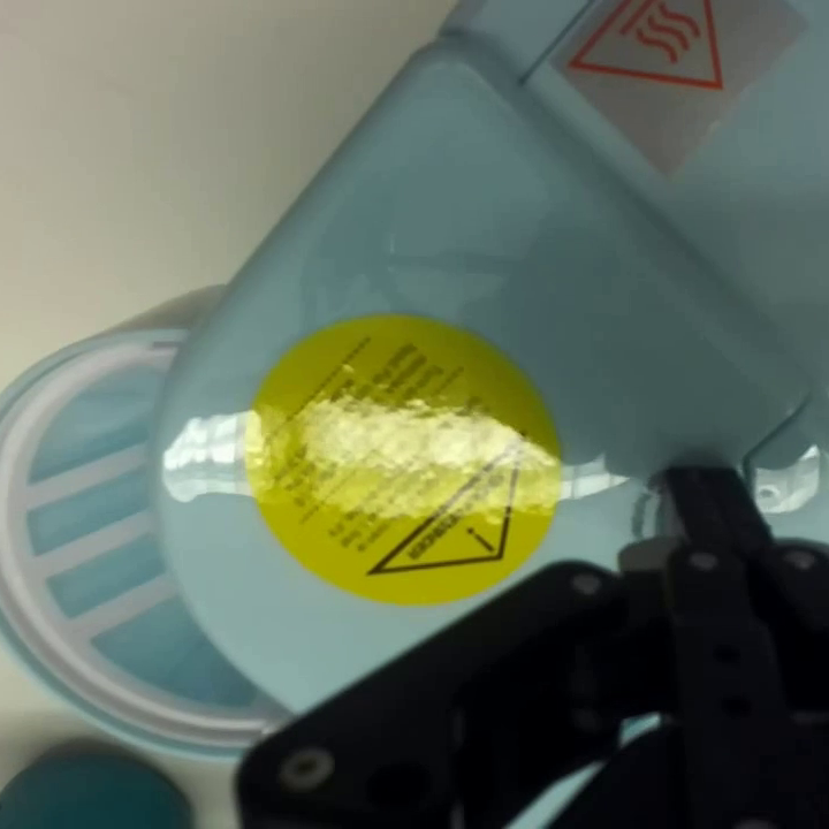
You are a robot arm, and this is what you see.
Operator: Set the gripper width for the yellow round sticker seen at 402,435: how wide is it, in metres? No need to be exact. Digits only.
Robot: 0.06
